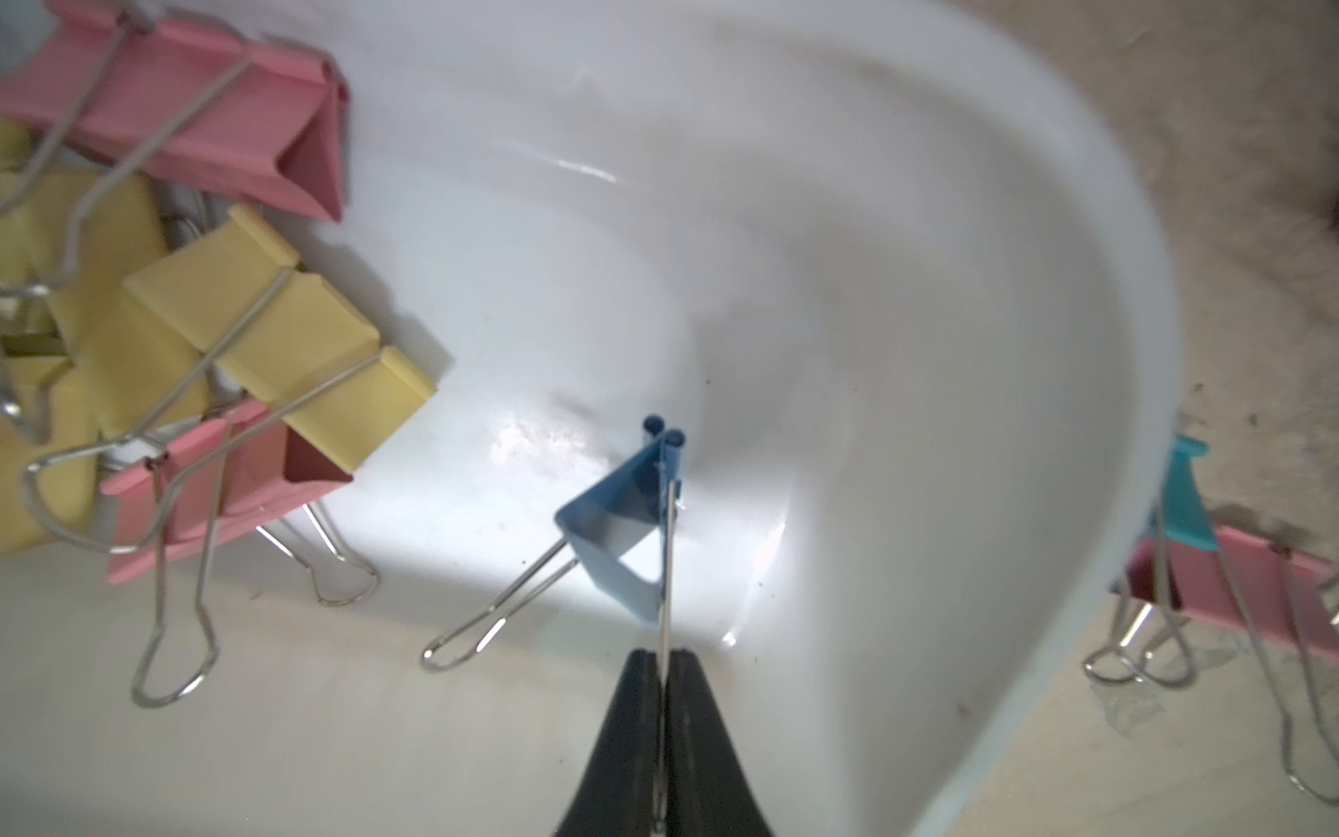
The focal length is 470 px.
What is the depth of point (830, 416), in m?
0.12
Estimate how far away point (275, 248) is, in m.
0.10
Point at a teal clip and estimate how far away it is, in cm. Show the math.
Location: (1183, 500)
Edges: (1180, 435), (1191, 546)
Apparent size = √((1191 − 1180)² + (546 − 435)²) = 112 px
True size ≈ 2.6 cm
Depth = focal length × true size / apparent size = 470 × 2.6 / 112 = 10.9 cm
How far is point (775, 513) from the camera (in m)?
0.13
